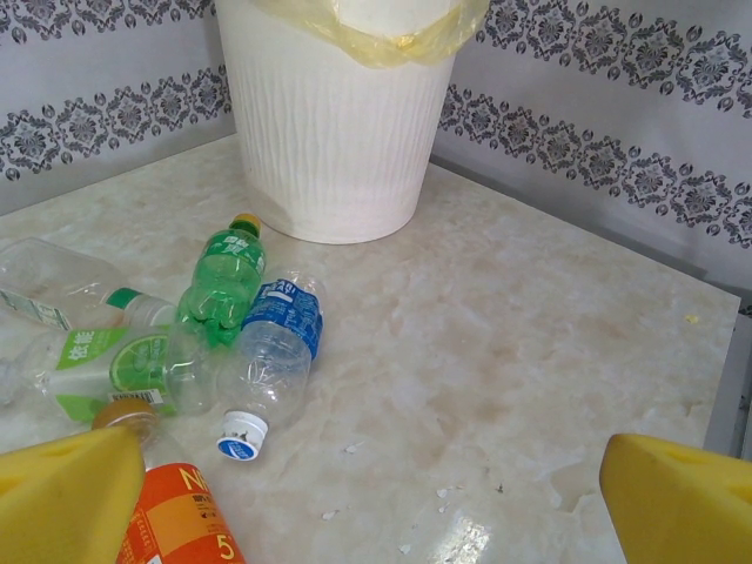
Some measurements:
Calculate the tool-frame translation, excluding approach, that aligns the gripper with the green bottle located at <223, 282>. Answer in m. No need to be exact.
The alignment correction needed for the green bottle located at <223, 282> in the gripper's frame is 0.13 m left and 0.10 m down.
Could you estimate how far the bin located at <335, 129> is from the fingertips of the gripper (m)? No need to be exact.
Distance is 0.38 m.
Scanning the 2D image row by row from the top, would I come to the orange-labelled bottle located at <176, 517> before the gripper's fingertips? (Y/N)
N.
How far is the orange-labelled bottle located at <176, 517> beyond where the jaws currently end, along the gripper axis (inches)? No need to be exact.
I'd say 4 in.
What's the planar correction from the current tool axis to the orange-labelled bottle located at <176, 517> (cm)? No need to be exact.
Shift 11 cm left and 15 cm down.
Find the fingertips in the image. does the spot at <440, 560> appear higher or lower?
In the image, the spot at <440, 560> appears lower than the fingertips.
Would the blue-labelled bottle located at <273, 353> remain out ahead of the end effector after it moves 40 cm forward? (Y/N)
N.
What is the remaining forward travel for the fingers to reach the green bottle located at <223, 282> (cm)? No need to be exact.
28 cm or so.
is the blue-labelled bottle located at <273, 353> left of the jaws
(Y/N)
Y.
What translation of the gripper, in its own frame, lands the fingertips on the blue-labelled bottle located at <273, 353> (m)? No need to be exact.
It's 0.07 m left, 0.12 m down and 0.22 m forward in the gripper's frame.
